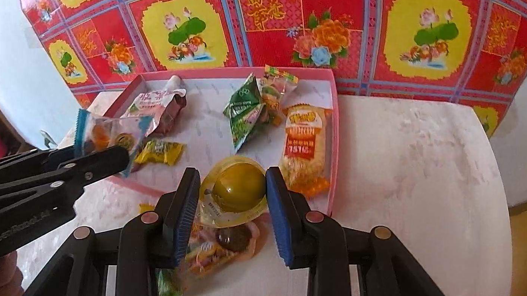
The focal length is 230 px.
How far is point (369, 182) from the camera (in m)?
0.169
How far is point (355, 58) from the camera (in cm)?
22.5
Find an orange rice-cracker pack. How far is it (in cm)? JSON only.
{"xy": [305, 167], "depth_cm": 17.5}
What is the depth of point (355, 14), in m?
0.190
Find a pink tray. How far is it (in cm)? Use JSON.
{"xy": [315, 88], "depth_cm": 25.6}
